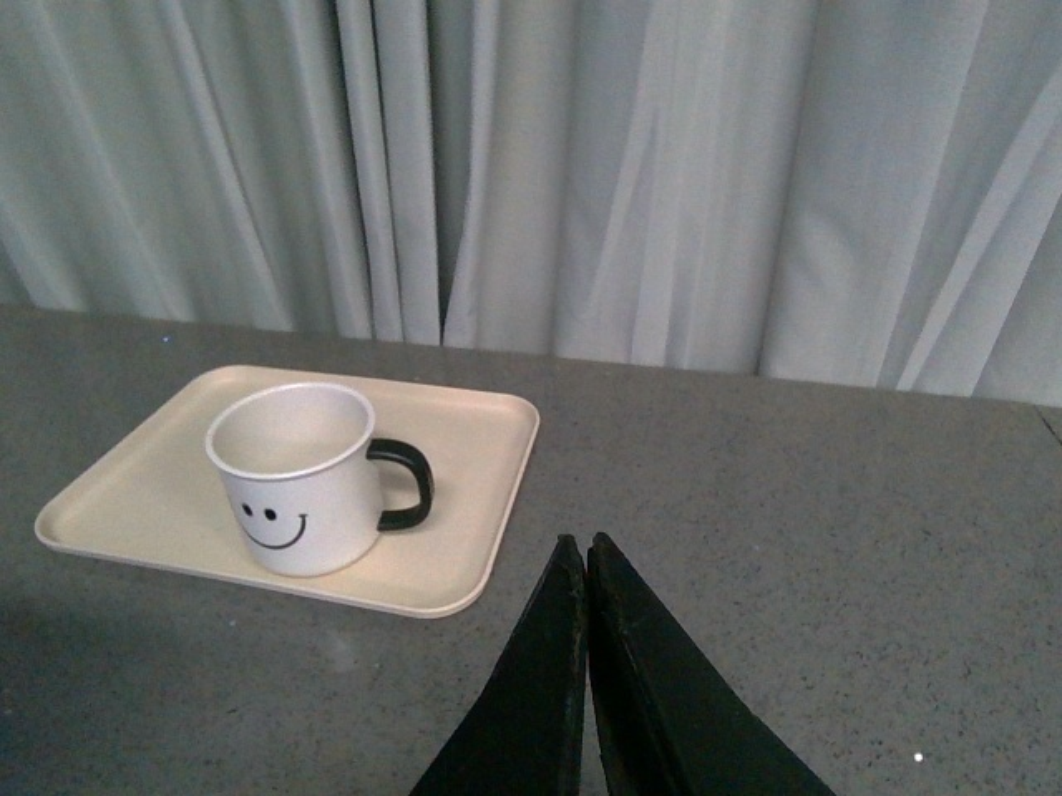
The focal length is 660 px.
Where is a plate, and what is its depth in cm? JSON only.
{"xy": [116, 499], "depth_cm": 46.2}
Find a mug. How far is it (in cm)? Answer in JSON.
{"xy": [296, 478], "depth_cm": 34.2}
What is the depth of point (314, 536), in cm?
37.3
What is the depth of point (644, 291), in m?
0.556
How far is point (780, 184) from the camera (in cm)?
51.2
